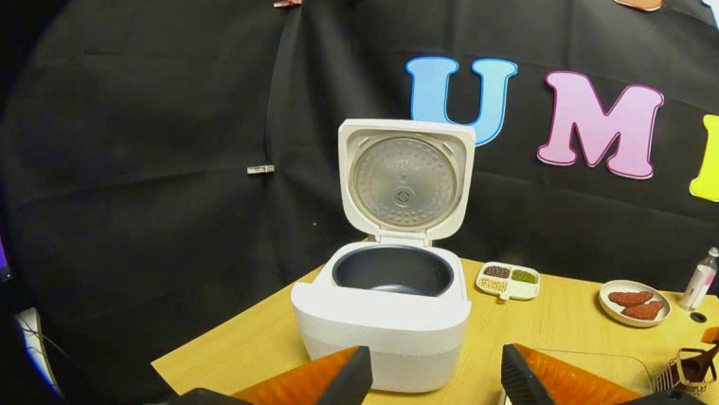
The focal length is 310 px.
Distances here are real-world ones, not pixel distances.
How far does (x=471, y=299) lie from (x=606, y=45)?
0.853 m

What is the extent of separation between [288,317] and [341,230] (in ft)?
1.796

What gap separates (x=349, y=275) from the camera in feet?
1.721

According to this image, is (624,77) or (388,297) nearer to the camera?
(388,297)

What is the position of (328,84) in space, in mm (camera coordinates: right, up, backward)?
(-122, 439, -942)

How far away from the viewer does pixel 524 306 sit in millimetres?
562

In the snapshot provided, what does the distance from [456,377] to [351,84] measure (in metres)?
0.926

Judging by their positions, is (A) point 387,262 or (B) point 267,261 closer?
(A) point 387,262

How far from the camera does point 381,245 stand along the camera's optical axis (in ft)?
1.880

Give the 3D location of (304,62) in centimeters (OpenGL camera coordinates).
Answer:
(-22.3, 55.6, -96.5)

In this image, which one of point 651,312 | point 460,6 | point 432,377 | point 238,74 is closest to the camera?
point 432,377

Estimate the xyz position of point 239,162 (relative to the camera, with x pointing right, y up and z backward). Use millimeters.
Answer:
(-416, 151, -970)

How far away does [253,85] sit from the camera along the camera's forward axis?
93.4 centimetres

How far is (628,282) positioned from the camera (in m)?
0.527

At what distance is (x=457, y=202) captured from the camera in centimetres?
52.3

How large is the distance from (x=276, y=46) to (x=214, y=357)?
1.061m

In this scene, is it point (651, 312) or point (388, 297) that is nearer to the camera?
point (388, 297)

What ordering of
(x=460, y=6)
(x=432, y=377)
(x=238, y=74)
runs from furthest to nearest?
(x=238, y=74) → (x=460, y=6) → (x=432, y=377)

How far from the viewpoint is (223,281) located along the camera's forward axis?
977mm

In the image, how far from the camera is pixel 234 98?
891 mm

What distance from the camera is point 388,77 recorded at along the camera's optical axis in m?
0.860

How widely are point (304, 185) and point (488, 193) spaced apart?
0.623 meters

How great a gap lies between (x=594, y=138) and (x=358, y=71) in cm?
74.6
